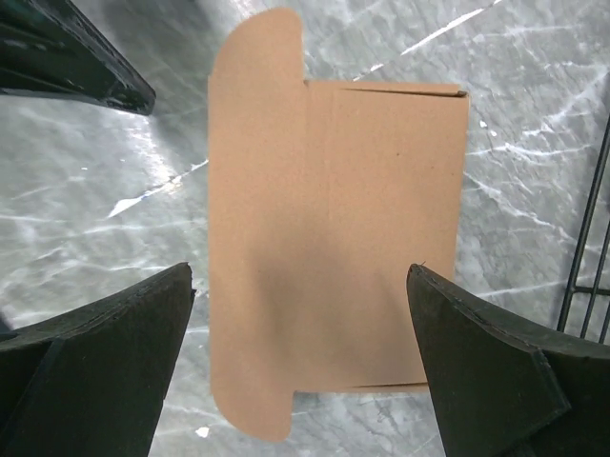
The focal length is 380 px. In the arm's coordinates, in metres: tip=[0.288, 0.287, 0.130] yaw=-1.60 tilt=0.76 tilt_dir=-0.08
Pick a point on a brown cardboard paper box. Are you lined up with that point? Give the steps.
Brown cardboard paper box: pixel (335, 175)
Going straight down, the gripper lands at: (298, 246)
Error right in the picture ≈ 0.021 m
Error up in the picture ≈ 0.040 m
Picture right, in the arm's axes = (cos(yaw), sin(yaw)) = (cos(-1.60), sin(-1.60)) = (-0.029, -1.000)
Picture up, in the arm's axes = (-sin(yaw), cos(yaw)) = (1.000, -0.029)
Move = error right × picture right + error up × picture up = 0.021 × (-0.029, -1.000) + 0.040 × (1.000, -0.029) = (0.039, -0.022) m
New position = tip + move = (0.288, 0.287) + (0.039, -0.022) = (0.327, 0.265) m
Distance to move = √(0.039² + (-0.022)²) = 0.045 m
Lined up (within 0.02 m)? 0.045 ≥ 0.02, so no
